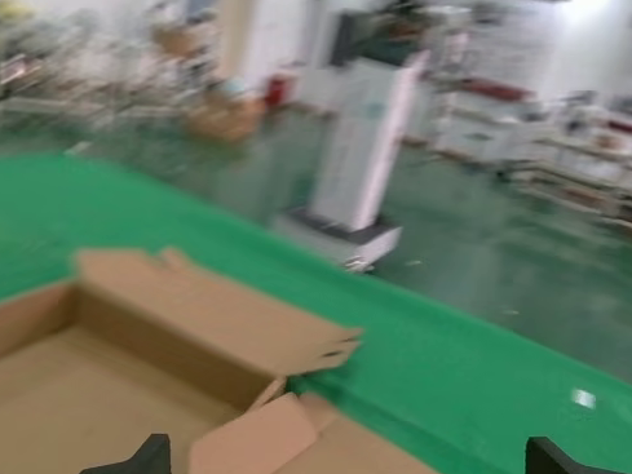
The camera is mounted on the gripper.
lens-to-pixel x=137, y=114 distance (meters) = 5.19
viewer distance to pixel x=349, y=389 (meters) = 0.54
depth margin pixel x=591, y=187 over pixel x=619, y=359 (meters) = 2.83
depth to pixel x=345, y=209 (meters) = 2.64
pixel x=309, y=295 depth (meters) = 0.74
